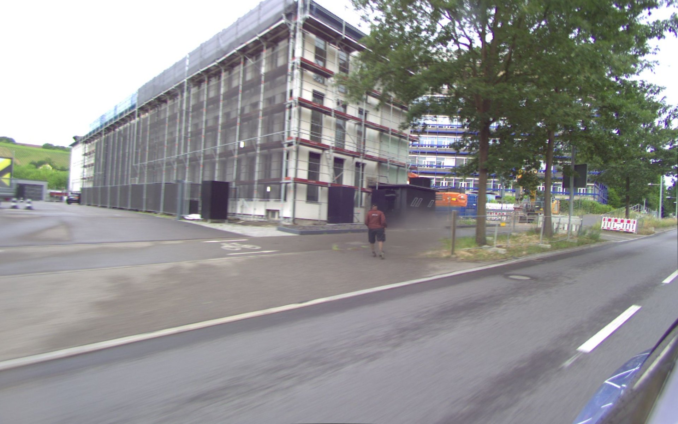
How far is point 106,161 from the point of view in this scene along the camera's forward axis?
47.3 metres

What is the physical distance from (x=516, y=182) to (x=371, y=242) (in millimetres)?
13502

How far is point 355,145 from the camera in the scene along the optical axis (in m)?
20.1

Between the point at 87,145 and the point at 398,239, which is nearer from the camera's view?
the point at 398,239

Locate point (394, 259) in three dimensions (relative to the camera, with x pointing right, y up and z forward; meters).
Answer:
(1.59, -1.32, 9.25)

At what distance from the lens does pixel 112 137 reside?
45167 millimetres

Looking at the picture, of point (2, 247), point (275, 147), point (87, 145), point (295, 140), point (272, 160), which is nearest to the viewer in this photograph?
point (2, 247)

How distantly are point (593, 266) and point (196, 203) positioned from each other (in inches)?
706

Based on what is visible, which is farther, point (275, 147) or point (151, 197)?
point (151, 197)

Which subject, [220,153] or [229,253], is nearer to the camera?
[229,253]

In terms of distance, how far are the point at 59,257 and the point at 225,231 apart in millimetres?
6393

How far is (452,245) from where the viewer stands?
1206 centimetres

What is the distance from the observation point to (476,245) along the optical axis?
37.8 ft

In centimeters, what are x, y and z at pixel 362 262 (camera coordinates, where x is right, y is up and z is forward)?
(71, -131, 876)

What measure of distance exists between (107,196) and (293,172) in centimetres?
2223

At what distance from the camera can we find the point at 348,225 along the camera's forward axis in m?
16.5

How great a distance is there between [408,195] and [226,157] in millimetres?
12025

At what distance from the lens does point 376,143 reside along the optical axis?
77.3 feet

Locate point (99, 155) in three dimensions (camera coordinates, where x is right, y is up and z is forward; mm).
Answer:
(-33715, 7183, 50244)

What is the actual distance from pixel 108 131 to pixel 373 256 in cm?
5362

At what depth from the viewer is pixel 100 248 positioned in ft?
28.4

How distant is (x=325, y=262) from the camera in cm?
838

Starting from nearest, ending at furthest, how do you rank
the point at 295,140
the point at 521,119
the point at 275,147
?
the point at 521,119, the point at 295,140, the point at 275,147
